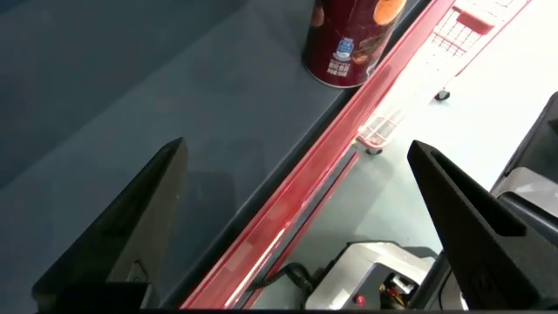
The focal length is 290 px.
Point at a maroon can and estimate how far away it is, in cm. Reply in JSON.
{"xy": [353, 23], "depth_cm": 19.6}
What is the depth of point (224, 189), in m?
0.206
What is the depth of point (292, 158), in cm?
22.2
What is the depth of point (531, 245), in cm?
7.6
